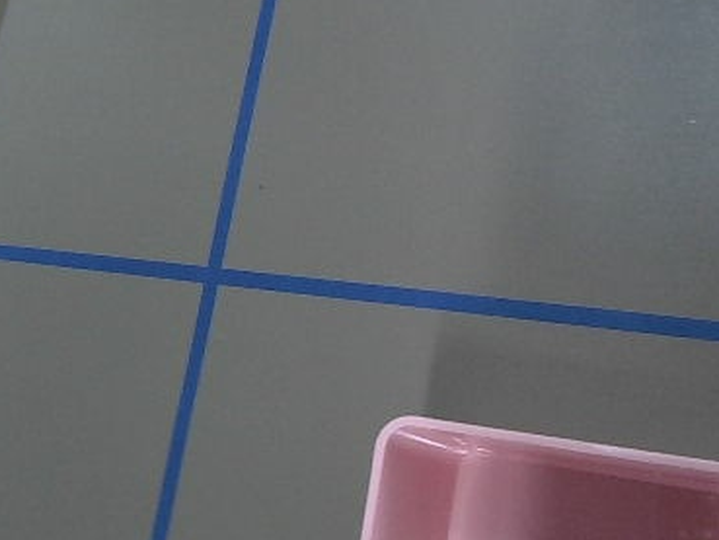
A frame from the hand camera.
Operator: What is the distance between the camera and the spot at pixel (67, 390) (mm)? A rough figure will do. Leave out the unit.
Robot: 569
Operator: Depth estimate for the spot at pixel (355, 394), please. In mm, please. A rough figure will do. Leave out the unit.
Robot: 501
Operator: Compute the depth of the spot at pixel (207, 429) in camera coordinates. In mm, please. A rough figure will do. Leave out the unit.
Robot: 529
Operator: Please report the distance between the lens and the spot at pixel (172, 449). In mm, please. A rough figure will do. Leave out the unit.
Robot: 534
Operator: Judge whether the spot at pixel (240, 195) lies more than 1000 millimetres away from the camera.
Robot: No
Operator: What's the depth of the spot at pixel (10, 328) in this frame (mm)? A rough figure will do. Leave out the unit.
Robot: 595
